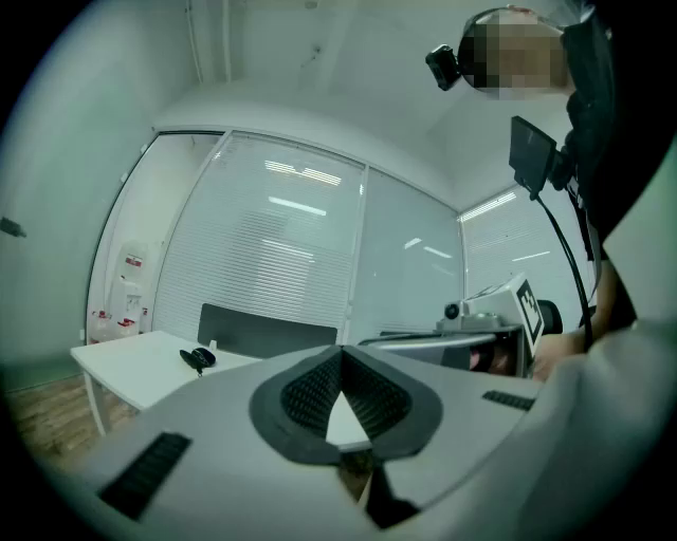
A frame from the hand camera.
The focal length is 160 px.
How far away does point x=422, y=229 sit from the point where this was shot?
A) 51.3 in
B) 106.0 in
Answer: A
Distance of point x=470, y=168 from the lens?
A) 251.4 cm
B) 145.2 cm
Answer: B
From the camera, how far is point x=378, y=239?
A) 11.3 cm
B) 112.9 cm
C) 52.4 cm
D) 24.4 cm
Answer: B
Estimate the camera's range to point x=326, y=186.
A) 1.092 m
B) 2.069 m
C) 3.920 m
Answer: A
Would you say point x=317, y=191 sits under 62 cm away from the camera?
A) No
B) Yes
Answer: A
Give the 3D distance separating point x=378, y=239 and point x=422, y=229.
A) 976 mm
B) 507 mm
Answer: B
